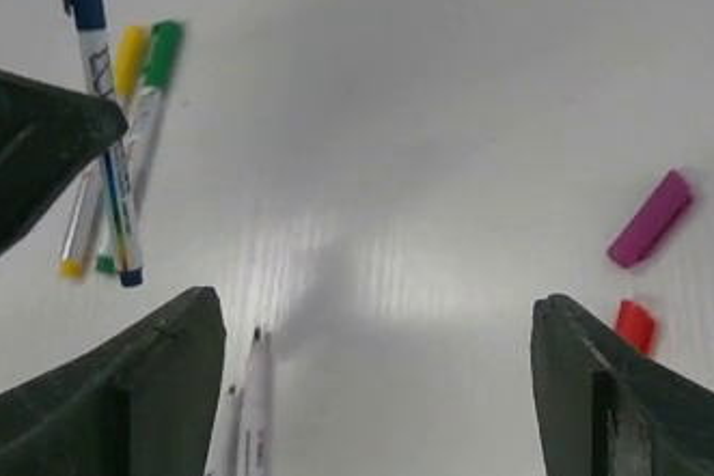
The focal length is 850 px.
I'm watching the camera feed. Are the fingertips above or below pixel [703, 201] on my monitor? below
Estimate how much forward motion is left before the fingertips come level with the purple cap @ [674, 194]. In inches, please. 5.1
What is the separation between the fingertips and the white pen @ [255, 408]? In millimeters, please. 225
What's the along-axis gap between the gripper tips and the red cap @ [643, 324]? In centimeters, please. 8.4
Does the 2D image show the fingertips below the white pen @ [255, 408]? no
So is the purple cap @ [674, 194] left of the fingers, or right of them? right
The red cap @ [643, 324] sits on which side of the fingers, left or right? right
